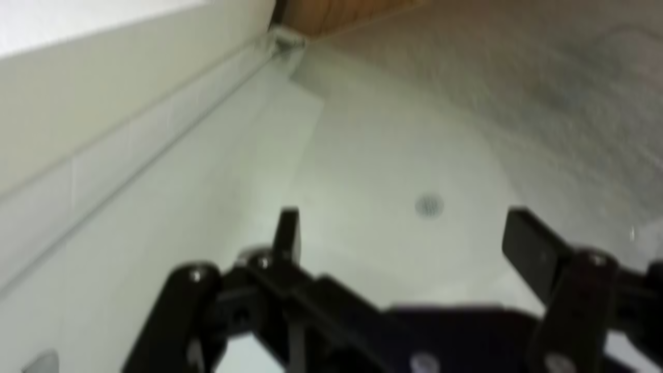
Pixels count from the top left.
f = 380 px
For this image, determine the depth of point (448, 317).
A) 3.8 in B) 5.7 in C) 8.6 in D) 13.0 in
A)

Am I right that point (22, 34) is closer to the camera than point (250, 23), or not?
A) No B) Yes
B)

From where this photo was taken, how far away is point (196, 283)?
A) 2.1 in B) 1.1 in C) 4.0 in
C)

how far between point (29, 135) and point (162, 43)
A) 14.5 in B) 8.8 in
B)

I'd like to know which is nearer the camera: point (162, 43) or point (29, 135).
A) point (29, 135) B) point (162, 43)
A)

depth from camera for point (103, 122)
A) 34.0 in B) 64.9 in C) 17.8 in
C)

